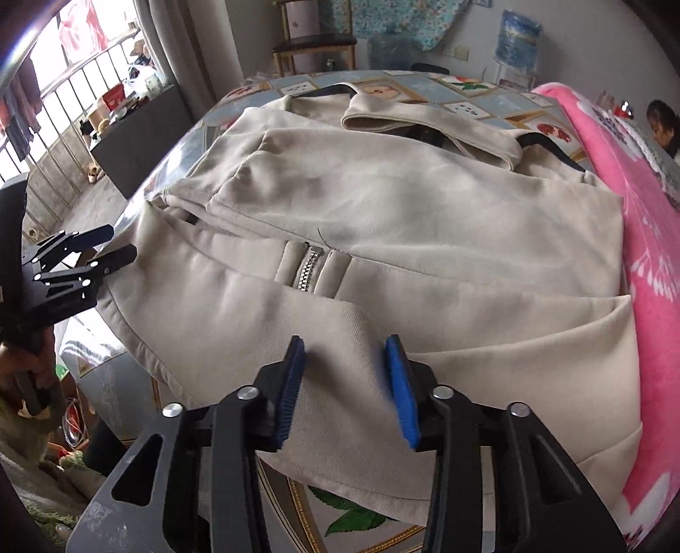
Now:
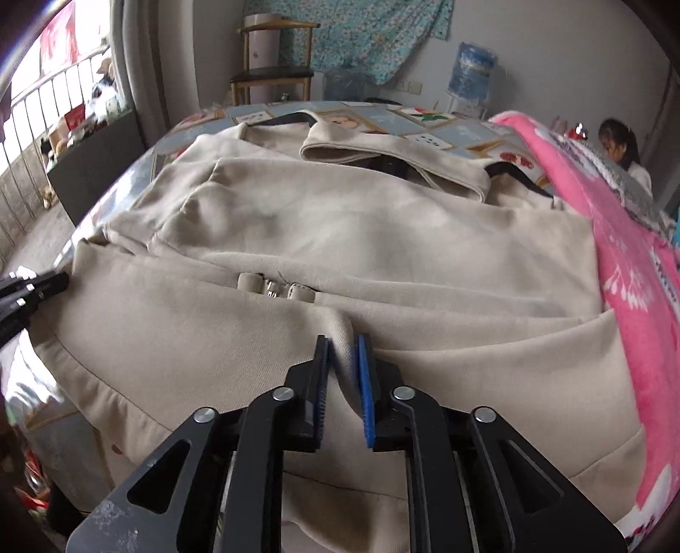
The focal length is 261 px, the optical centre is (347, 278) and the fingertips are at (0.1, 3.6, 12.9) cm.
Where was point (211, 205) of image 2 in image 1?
[262, 171]
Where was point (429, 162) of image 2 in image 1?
[461, 132]
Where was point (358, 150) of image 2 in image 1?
[394, 120]
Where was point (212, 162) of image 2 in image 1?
[261, 133]
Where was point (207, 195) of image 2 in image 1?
[258, 162]
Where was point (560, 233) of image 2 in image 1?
[587, 207]
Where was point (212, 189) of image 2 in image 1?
[262, 156]
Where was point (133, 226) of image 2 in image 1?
[191, 191]
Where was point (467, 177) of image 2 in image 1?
[498, 146]
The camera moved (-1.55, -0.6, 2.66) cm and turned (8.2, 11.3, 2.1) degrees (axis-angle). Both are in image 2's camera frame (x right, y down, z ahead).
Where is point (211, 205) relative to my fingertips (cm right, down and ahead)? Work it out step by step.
Match in image 1: (262, 171)
Lens distortion: too large to triangulate
Depth ≈ 17.4 cm
Right of the camera ≈ -10.4 cm
Down from the camera ≈ -5.5 cm
Offset = (right, down, depth) - fingertips = (-10.4, -5.5, 17.4) - (0.1, 3.6, 12.9) = (-10.5, -9.1, 4.5) cm
Between the fingers? no
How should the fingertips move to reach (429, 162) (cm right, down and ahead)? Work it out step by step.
Match in image 1: (461, 132)
Lens distortion: too large to triangulate
Depth ≈ 23.0 cm
Right of the camera ≈ 8.1 cm
Down from the camera ≈ -11.4 cm
Offset = (right, down, depth) - fingertips = (8.1, -11.4, 23.0) - (0.1, 3.6, 12.9) = (8.0, -15.0, 10.1) cm
Between the fingers? no
